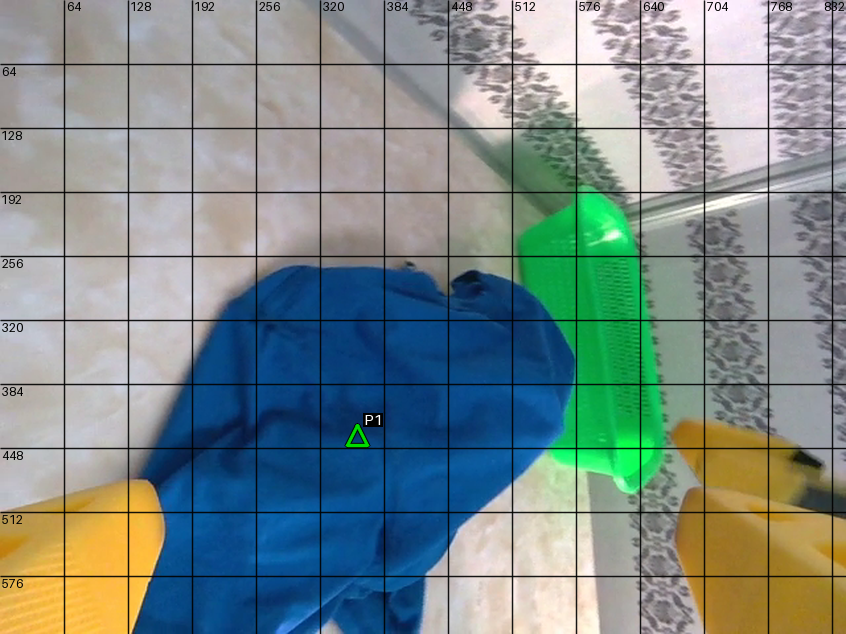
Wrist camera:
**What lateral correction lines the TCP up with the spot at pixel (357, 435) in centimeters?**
left 3.7 centimetres

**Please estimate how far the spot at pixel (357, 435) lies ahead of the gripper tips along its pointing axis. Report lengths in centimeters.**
18.7 centimetres

